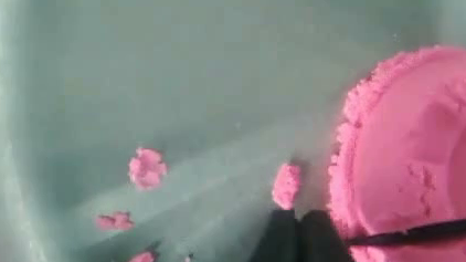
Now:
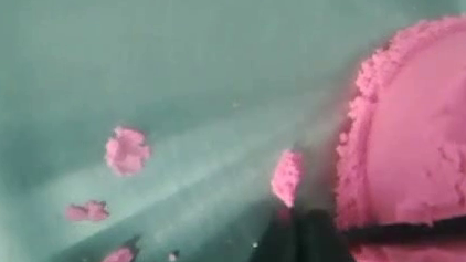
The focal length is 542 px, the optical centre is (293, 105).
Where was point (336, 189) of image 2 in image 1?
[329, 204]
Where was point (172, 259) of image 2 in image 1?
[188, 261]
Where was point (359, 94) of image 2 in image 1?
[346, 120]
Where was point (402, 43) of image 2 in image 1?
[382, 74]
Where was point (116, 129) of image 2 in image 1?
[137, 150]
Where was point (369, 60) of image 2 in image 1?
[354, 89]
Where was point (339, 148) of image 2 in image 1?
[330, 168]
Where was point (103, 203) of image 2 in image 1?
[127, 214]
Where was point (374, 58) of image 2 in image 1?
[358, 88]
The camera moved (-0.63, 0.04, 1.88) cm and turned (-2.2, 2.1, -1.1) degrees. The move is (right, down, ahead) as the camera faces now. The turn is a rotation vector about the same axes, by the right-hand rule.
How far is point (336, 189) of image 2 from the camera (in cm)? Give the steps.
Match in image 1: (329, 204)
Lens distortion: small
Corrected for the turn = (329, 204) rotated by (2.2, -2.1, 1.1) degrees = (307, 183)
Parallax in x = 307 − 336 = -29 px
Pixels from centre = 307 − 293 = 14 px
Depth = (focal length × move right − pixels from centre × move ahead) / parallax = (542 × (-0.63) − 14 × 1.88) / (-29) = (-341.46 − 26.32) / (-29) = -367.78 / (-29) = 12.7 cm
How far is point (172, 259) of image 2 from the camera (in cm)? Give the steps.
Match in image 1: (188, 261)
Lens distortion: small
Corrected for the turn = (188, 261) rotated by (2.2, -2.1, 1.1) degrees = (166, 238)
Parallax in y = 238 − 259 = -21 px
Pixels from centre = 238 − 105 = 133 px
Depth = (focal length × move down − pixels from centre × move ahead) / parallax = (542 × 0.04 − 133 × 1.88) / (-21) = (21.68 − 250.04) / (-21) = -228.36 / (-21) = 10.9 cm
